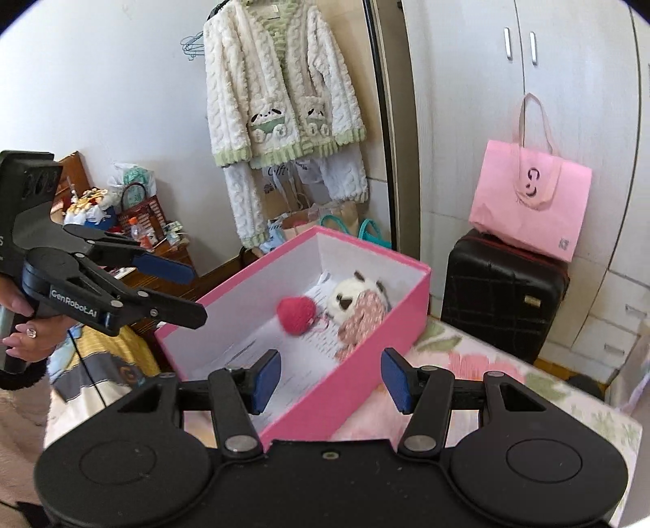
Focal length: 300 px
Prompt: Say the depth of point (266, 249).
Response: 142.4 centimetres, roughly.

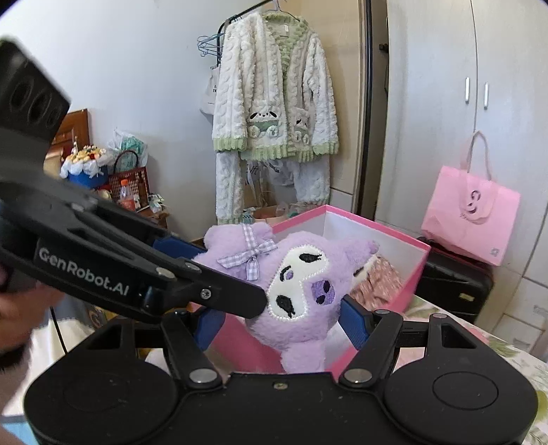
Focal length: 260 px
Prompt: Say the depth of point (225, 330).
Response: 25.4 centimetres, roughly.

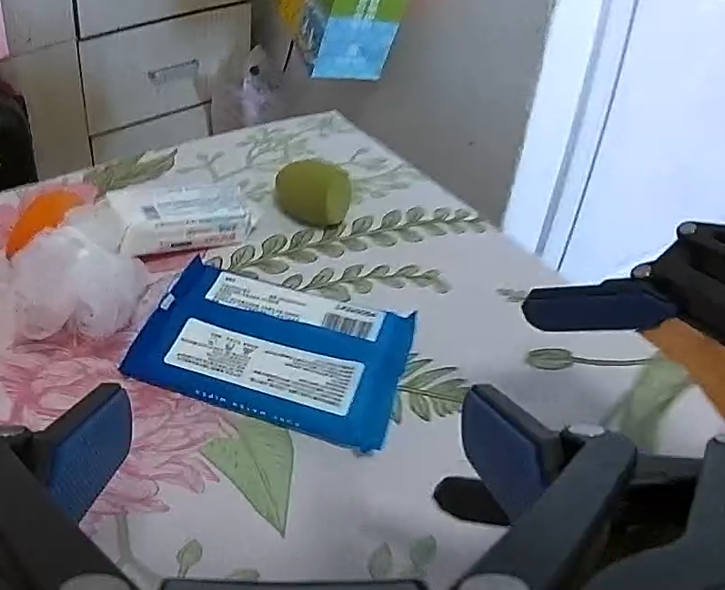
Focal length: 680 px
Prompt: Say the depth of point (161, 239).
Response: 36.8 centimetres, roughly.

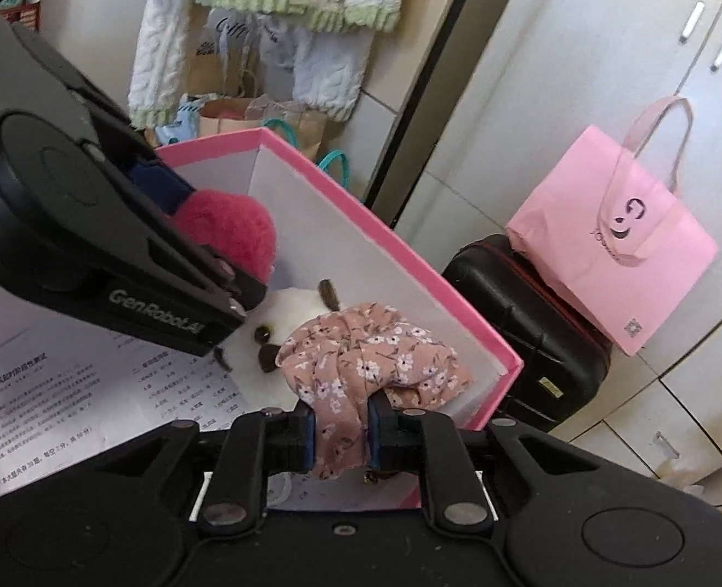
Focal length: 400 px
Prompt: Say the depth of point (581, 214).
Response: 59.7 centimetres, roughly.

